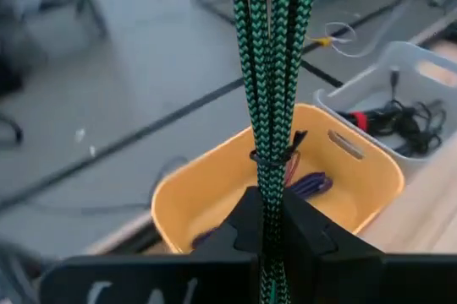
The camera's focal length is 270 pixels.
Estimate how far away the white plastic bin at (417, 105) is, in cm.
37.4
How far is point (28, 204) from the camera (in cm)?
127.1
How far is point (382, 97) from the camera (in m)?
0.419
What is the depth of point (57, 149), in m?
1.489
